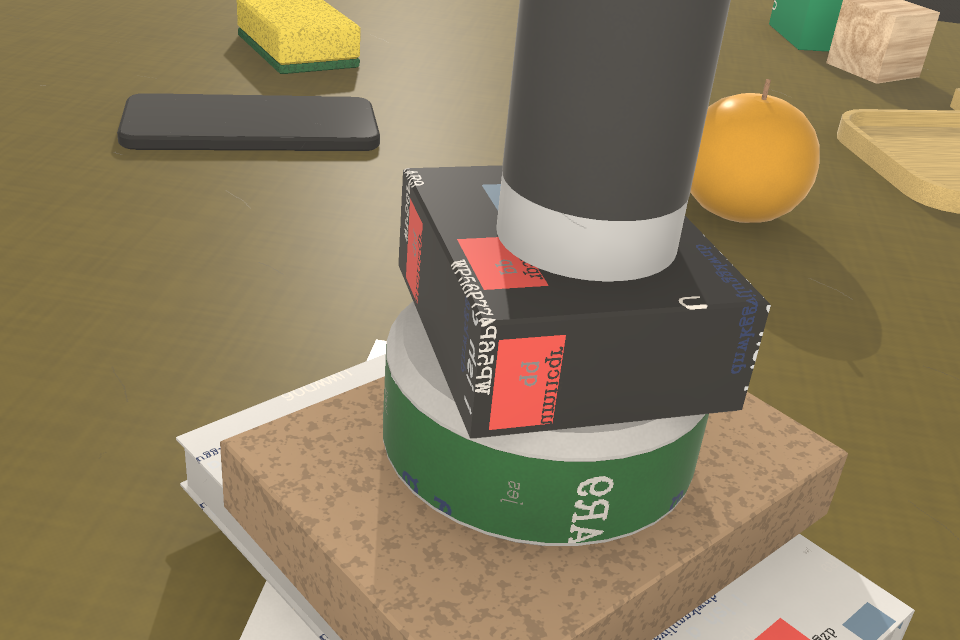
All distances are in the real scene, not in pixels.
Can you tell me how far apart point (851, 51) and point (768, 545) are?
610 mm

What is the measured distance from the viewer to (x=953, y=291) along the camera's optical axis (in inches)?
19.56

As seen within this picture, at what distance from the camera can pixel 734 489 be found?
0.894ft

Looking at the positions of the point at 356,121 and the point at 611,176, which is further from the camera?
the point at 356,121

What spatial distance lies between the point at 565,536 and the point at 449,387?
0.045 metres

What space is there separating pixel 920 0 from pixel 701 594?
5.182 m

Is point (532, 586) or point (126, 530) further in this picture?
point (126, 530)

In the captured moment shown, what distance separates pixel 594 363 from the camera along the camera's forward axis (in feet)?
0.728

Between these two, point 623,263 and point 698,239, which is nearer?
point 623,263

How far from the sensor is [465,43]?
774 millimetres

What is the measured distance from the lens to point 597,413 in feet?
0.755

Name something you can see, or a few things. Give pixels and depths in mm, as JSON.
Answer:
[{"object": "box", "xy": [565, 328], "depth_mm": 215}, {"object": "cube", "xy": [882, 39], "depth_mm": 763}]

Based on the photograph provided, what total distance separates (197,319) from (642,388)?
0.799 ft

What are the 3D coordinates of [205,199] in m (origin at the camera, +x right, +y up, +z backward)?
(-0.138, 0.061, -0.513)

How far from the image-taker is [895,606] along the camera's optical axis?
0.275 meters

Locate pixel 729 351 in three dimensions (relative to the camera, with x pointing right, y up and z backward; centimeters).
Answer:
(5.6, -0.7, -23.1)

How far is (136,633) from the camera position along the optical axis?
282 mm

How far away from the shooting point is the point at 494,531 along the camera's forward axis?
0.243m
